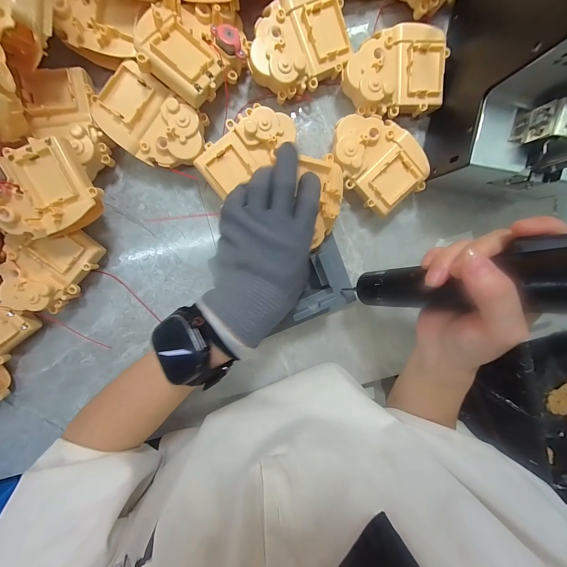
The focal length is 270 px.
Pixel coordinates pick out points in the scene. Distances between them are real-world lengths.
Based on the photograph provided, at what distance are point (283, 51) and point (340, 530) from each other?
0.378 metres

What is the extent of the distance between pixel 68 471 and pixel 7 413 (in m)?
0.175

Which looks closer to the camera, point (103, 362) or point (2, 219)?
point (2, 219)

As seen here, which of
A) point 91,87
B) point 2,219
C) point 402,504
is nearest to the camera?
point 402,504

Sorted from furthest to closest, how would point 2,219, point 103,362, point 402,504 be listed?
1. point 103,362
2. point 2,219
3. point 402,504

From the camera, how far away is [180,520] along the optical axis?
19.0 cm

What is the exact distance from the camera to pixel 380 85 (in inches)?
9.68

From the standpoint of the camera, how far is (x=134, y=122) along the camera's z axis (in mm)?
245

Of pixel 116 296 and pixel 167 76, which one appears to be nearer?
pixel 167 76

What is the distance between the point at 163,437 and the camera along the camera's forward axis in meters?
0.307

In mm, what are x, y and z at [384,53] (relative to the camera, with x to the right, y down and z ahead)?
(95, -217, 250)

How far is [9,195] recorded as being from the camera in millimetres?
222

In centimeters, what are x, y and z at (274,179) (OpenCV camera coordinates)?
(-0.7, -8.3, 21.0)

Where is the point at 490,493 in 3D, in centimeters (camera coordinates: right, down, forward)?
(14.6, 14.9, 18.8)

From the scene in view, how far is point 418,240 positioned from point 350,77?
18.1 cm

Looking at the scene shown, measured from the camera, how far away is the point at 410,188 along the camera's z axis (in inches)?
10.64

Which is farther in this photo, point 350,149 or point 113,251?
point 113,251

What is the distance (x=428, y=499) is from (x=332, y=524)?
6.9 centimetres

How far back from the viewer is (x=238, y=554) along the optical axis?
16.9 centimetres

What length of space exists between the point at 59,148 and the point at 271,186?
0.581ft

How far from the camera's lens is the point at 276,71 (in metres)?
0.239

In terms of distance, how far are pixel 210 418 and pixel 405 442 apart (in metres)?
0.185

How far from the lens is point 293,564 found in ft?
0.529
